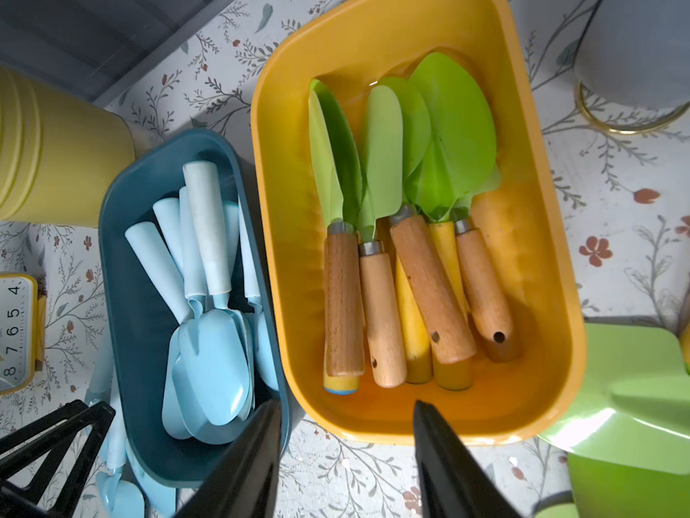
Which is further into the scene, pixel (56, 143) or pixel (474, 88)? pixel (56, 143)
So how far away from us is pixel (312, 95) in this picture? 21.0 cm
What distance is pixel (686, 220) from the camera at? 16.4 cm
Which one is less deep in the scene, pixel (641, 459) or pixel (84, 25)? pixel (641, 459)
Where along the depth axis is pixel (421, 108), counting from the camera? 17.8 cm
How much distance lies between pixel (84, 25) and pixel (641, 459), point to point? 59.4 cm
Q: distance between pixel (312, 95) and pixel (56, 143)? 19.8 cm
